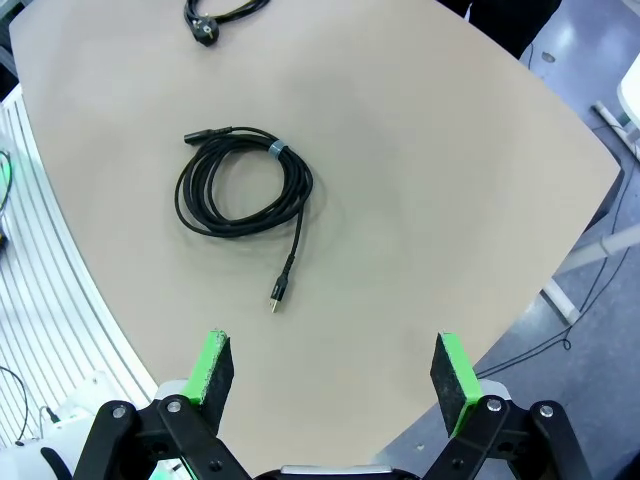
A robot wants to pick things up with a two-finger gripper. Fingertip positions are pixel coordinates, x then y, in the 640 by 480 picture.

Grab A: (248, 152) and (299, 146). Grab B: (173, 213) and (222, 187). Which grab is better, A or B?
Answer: B

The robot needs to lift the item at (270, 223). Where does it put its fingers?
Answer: [[196, 246], [231, 209]]

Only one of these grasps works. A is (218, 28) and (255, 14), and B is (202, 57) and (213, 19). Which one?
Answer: B

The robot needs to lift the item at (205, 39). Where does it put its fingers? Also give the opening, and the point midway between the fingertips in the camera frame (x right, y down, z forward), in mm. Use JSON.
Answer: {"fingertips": [[190, 46], [227, 29]], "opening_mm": 56, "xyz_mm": [-154, -289, 427]}

